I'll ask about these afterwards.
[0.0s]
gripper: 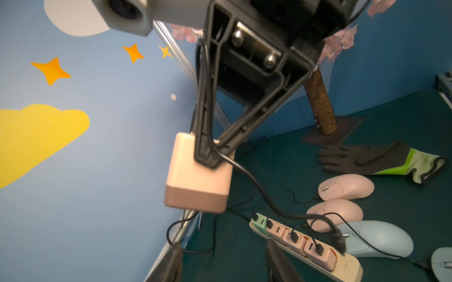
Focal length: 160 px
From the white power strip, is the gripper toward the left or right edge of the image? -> left
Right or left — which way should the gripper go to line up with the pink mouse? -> right
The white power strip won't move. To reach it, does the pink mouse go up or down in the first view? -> down
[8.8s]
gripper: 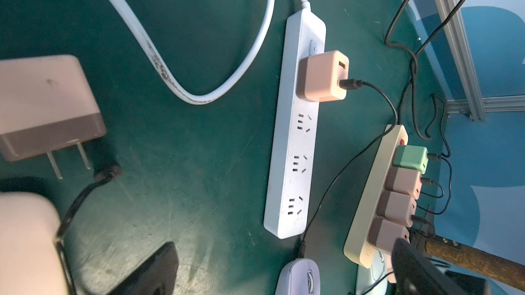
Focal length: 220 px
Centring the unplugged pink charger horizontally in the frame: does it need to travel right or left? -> right
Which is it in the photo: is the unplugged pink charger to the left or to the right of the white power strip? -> left
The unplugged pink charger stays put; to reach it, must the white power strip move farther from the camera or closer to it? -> closer
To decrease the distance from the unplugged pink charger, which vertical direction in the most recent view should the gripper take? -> up
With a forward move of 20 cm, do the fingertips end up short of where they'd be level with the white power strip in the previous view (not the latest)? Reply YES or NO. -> NO
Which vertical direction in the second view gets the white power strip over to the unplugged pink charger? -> up
